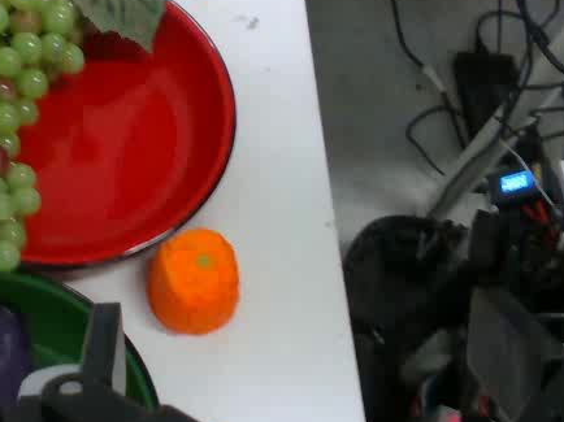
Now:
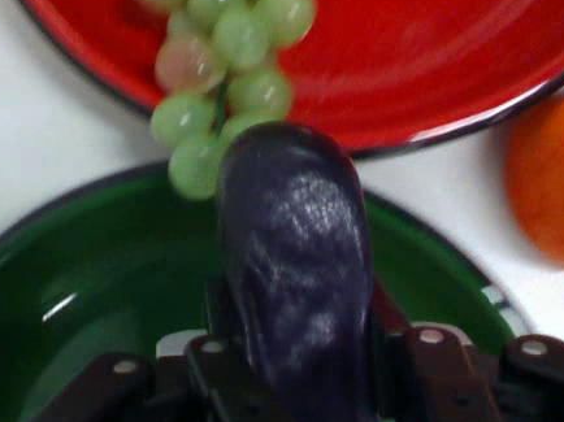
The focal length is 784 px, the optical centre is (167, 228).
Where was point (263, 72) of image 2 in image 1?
[11, 223]
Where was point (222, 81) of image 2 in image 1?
out of view
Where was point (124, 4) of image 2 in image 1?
out of view
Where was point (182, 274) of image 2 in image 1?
out of view
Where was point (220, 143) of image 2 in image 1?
out of view
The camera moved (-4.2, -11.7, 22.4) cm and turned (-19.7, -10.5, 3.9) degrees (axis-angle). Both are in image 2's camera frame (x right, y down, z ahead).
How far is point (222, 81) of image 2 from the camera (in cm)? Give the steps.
Same point in image 1: out of view, so can't triangulate
Depth by eye ≈ 23.6 cm
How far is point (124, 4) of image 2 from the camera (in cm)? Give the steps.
Same point in image 1: out of view, so can't triangulate
Depth by eye ≈ 26.8 cm
